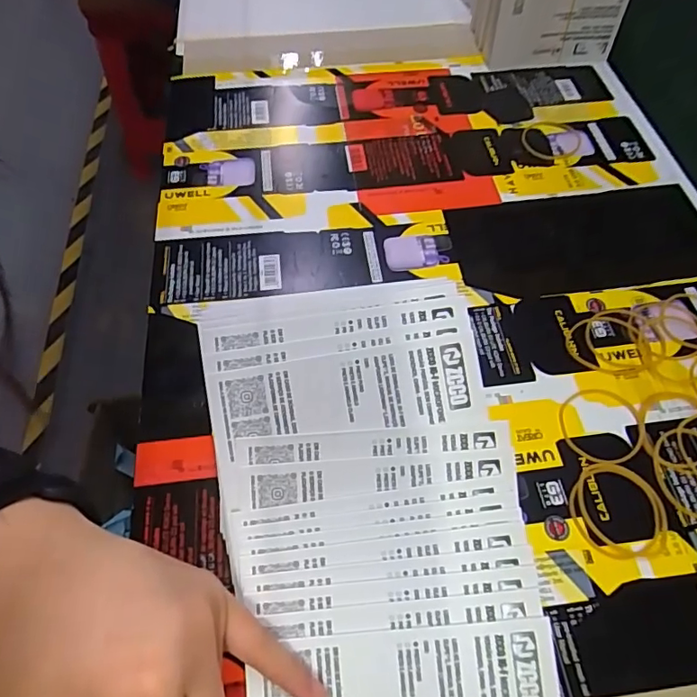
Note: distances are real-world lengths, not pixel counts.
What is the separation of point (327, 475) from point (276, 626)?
6.2 cm

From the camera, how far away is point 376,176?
16.29 inches

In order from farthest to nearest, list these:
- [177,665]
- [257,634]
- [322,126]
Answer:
[322,126], [257,634], [177,665]

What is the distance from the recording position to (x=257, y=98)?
474mm

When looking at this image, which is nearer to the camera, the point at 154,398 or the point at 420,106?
the point at 154,398

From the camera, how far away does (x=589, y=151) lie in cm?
42.6

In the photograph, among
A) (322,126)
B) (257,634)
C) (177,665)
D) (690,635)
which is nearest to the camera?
(177,665)

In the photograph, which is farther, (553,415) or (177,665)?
(553,415)

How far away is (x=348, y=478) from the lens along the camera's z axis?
9.07 inches

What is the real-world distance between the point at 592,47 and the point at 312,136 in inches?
10.68

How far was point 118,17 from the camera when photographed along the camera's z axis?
1.260 metres

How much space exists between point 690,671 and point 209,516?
0.770 ft

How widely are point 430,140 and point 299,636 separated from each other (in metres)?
0.374

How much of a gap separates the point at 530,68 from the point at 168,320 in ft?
1.307

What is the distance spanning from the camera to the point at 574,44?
1.566 feet

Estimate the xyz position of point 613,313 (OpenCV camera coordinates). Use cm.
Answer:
(16.9, -2.2, 34.0)

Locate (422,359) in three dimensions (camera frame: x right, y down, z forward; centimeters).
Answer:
(3.3, 0.5, 23.9)

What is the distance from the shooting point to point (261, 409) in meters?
0.233

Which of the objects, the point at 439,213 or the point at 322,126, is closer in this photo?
the point at 439,213

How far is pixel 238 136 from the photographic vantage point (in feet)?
1.441

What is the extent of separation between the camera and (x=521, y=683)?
20.9cm

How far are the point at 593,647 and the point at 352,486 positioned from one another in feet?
0.442

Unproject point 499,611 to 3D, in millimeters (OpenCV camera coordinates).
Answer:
(61, 105, 214)
